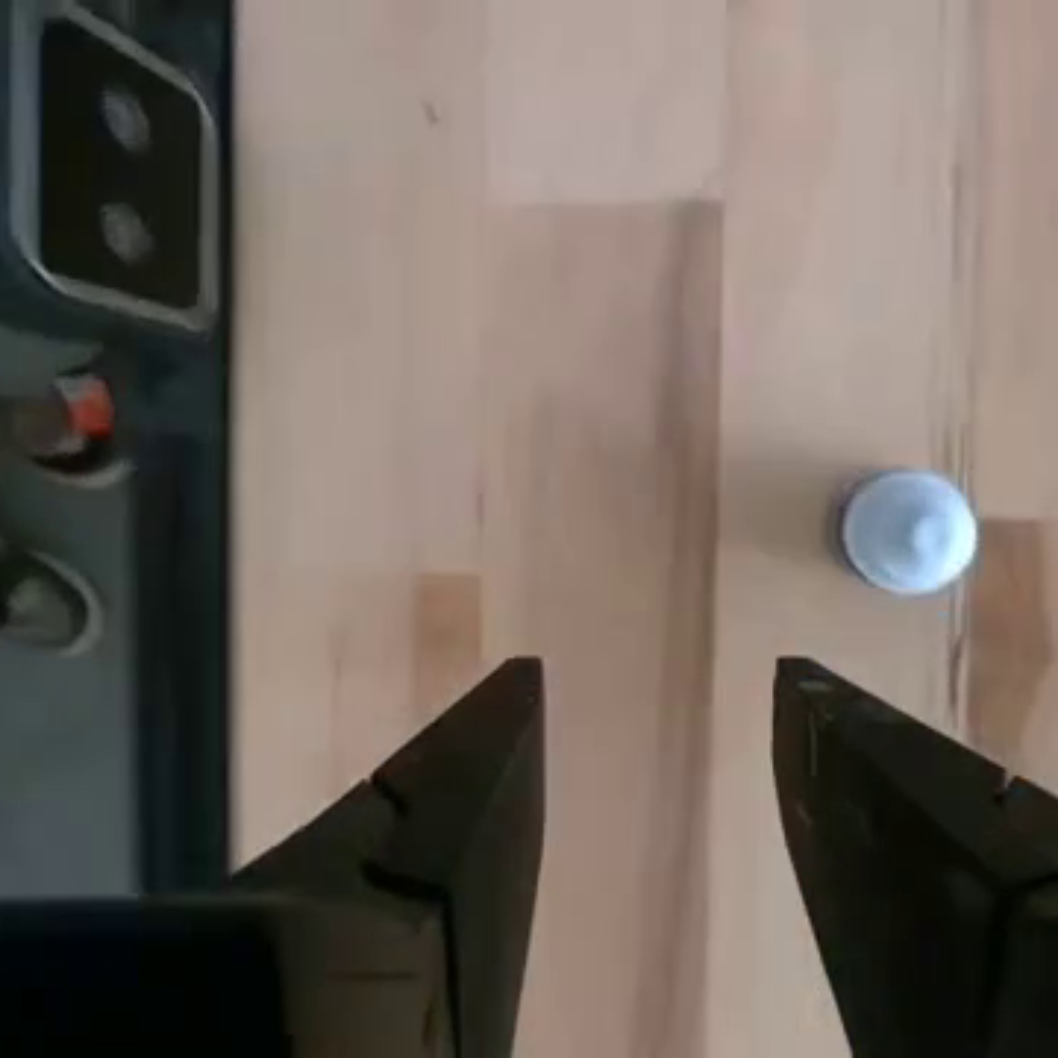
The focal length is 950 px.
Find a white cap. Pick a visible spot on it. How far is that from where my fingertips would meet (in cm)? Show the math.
Where the fingertips would meet: pixel (664, 693), depth ~ 10.9 cm
White cap: pixel (909, 527), depth ~ 13.6 cm
Ahead = object depth - fingertip depth = 13.6 - 10.9 = 2.7 cm
Right of the fingertips ~ 3.8 cm
Down from the fingertips ~ -1.9 cm
Total distance = sqrt(ahead**2 + right**2 + down**2) = sqrt(2.7**2 + 3.8**2 + (-1.9)**2) = 5.0 cm
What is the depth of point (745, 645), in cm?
17.2
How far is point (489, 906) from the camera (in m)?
0.07
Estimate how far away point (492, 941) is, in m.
0.07
